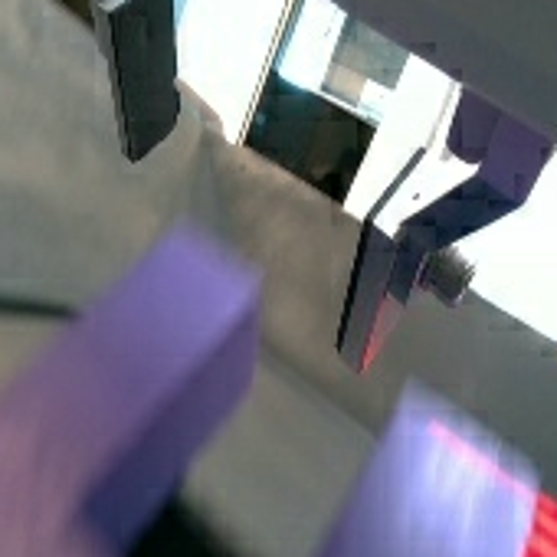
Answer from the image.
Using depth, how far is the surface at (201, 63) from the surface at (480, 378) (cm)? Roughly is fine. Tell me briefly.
Roughly 252 cm in a straight line.
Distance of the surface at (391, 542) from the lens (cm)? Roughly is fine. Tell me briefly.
Maybe 9 cm.
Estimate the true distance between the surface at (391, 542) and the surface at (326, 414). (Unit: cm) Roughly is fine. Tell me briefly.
Around 41 cm, point to point.
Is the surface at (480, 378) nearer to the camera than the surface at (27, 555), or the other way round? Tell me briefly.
The surface at (27, 555).
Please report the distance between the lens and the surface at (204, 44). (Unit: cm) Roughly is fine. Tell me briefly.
About 278 cm.
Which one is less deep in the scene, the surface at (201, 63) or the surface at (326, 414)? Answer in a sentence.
The surface at (326, 414) sits closer.
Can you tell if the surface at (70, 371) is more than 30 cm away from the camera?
no
